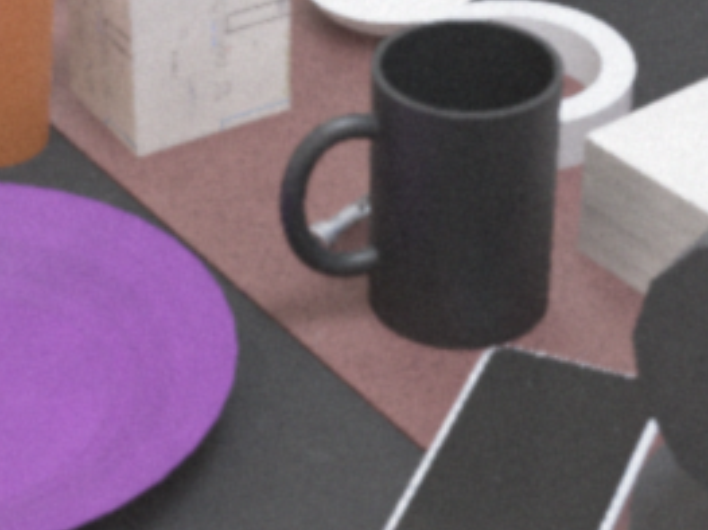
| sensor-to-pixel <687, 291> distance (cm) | 73.0 |
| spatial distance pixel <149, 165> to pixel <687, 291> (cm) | 36.2 |
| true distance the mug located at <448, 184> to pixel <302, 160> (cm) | 5.3 |
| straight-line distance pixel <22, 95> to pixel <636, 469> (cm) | 31.0 |
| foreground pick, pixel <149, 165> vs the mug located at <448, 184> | mug located at <448, 184> |
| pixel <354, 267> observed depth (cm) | 93.7 |
